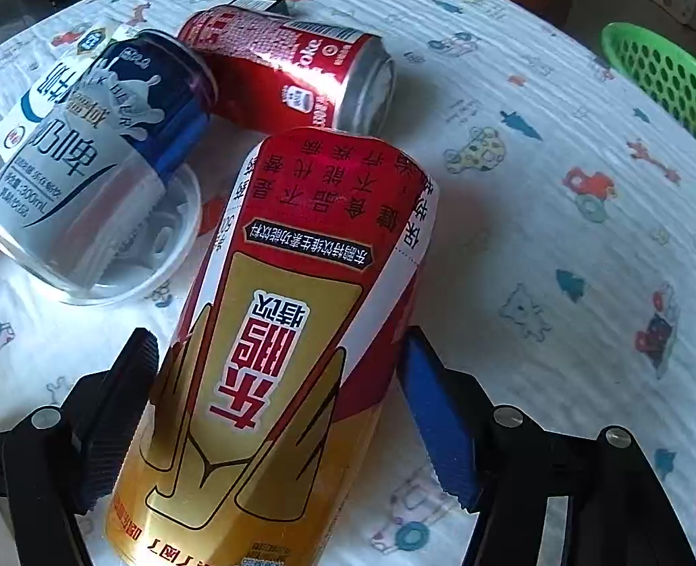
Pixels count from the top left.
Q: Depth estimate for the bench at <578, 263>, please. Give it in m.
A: 0.195 m
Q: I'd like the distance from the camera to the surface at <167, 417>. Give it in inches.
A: 3.8 in
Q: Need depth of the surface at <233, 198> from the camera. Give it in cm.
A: 12.1 cm
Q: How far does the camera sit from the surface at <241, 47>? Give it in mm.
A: 168 mm
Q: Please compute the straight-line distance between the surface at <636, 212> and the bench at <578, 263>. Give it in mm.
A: 71 mm
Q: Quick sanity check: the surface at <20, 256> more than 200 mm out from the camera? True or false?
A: False
